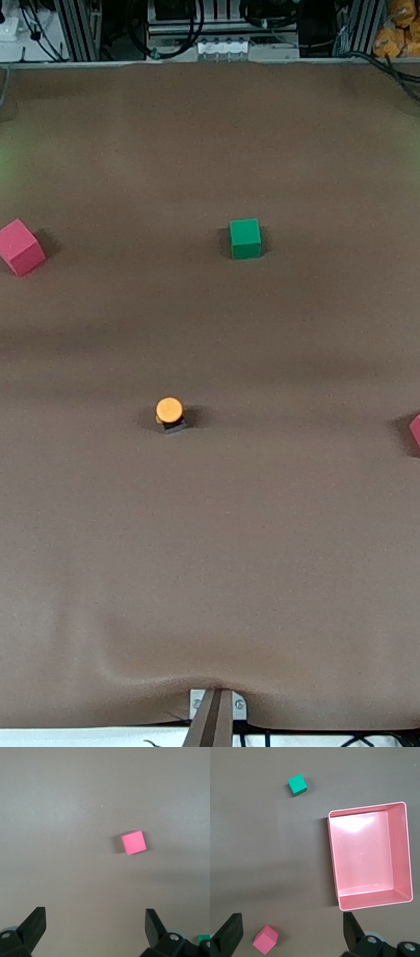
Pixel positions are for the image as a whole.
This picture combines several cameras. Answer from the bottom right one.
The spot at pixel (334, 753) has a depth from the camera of 61 centimetres.
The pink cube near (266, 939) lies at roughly 59 centimetres from the camera.
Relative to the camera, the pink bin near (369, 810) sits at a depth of 60 centimetres.
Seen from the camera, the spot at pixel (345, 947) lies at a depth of 68 centimetres.
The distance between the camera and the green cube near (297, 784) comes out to 57 centimetres.
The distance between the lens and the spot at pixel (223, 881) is 62 centimetres.
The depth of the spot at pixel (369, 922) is 68 centimetres.
